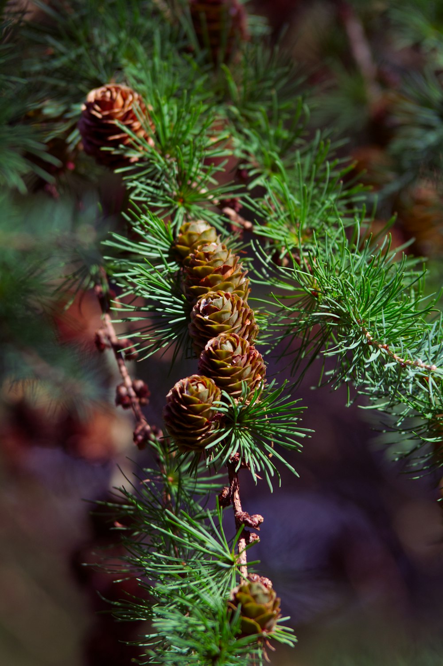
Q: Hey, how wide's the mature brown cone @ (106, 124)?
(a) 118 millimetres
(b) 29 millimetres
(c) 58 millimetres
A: b
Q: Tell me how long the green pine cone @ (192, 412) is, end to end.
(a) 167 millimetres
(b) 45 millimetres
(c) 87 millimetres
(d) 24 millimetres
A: d
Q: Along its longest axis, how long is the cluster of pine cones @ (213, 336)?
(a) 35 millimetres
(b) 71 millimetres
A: b
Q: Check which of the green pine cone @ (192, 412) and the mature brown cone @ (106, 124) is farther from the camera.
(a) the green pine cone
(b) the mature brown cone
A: b
